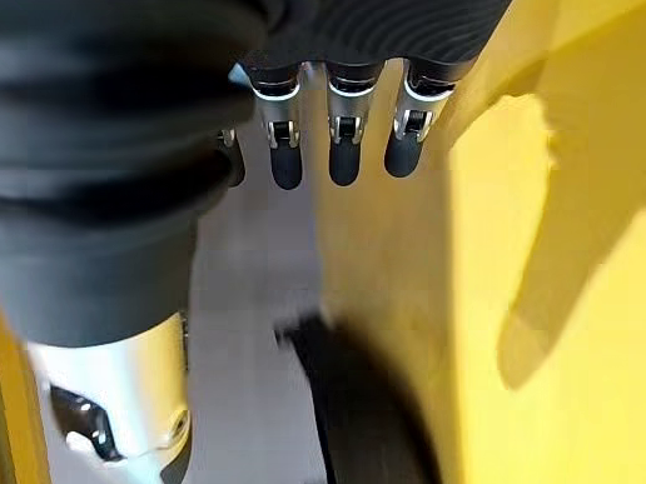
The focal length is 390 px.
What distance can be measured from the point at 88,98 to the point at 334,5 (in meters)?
0.05

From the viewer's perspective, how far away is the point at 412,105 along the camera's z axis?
0.437 ft

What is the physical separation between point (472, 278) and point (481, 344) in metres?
0.03

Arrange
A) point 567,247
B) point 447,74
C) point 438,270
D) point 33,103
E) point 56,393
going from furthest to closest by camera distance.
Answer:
1. point 438,270
2. point 567,247
3. point 447,74
4. point 56,393
5. point 33,103

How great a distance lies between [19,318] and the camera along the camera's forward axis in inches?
2.51

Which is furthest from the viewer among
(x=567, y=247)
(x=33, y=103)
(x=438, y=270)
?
(x=438, y=270)

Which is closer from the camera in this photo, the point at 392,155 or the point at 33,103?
the point at 33,103

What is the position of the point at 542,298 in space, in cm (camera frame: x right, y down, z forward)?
(9.5, 2.4, 16.9)

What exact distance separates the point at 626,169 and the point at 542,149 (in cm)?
3.2

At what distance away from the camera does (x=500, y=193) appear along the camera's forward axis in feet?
0.59

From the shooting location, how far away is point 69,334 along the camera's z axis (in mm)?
66

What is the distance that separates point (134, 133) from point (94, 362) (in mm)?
46

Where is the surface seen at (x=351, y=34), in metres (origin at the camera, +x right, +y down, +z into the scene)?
(0.006, -0.042, 0.081)

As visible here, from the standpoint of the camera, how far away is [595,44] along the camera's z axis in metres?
0.14

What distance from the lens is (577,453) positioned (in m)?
0.16

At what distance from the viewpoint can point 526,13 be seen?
0.16 m

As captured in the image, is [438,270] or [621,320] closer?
[621,320]

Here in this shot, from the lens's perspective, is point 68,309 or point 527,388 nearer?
point 68,309

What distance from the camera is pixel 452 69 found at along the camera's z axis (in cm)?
10.7

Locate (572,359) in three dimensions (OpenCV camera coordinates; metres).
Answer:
(0.102, 0.048, 0.160)

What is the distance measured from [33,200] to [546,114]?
17.2 centimetres

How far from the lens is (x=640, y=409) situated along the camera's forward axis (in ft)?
0.45

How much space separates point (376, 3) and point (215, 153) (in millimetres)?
40
